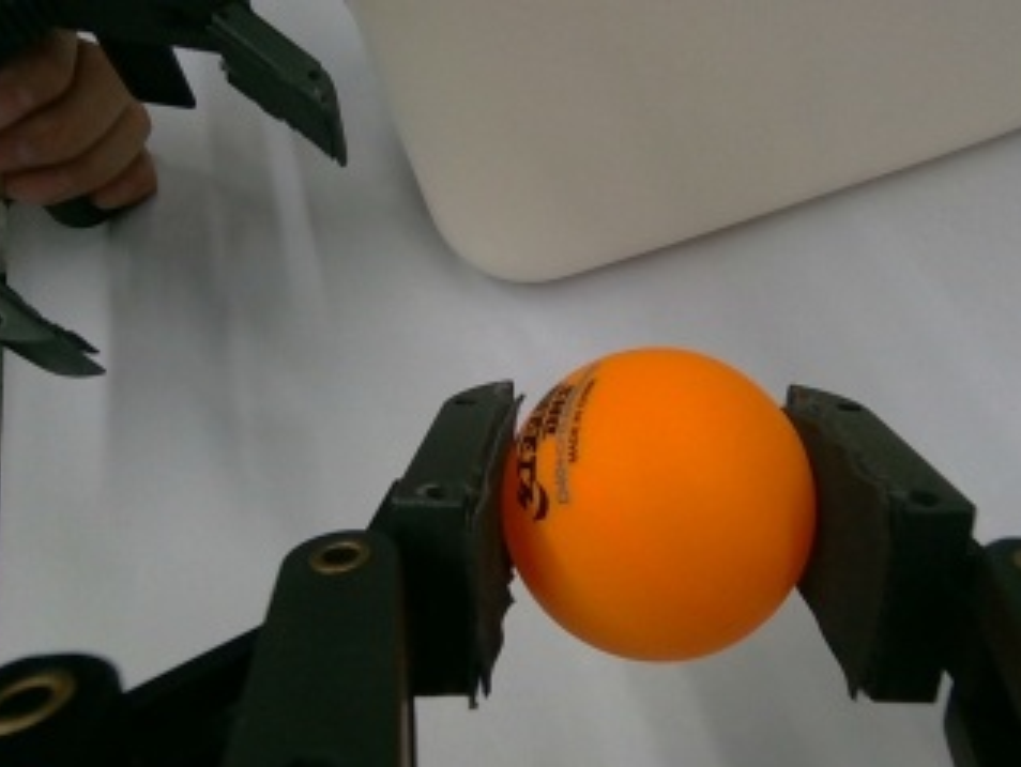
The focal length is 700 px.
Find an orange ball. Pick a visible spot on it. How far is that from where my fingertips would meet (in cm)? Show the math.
Where the fingertips would meet: pixel (635, 425), depth ≈ 11.2 cm
Orange ball: pixel (659, 505), depth ≈ 6.6 cm
Ahead = object depth - fingertip depth = 6.6 - 11.2 = -4.6 cm
Right of the fingertips ≈ -0.1 cm
Down from the fingertips ≈ 0.5 cm
Total distance = sqrt(ahead^2 + right^2 + down^2) = sqrt((-4.6)^2 + (-0.1)^2 + 0.5^2) = 4.6 cm
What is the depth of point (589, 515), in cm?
6.7
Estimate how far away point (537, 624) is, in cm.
18.1
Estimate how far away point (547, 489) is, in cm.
6.9
